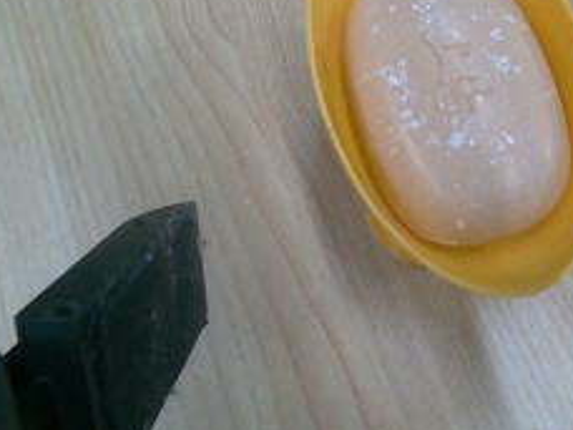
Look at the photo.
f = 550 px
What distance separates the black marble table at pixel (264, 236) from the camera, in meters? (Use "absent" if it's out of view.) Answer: absent
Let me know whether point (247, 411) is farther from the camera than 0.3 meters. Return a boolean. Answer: False
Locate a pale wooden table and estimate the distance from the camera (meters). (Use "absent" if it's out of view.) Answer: (36, 54), 0.230 meters
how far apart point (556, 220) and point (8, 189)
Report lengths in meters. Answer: 0.188 meters.
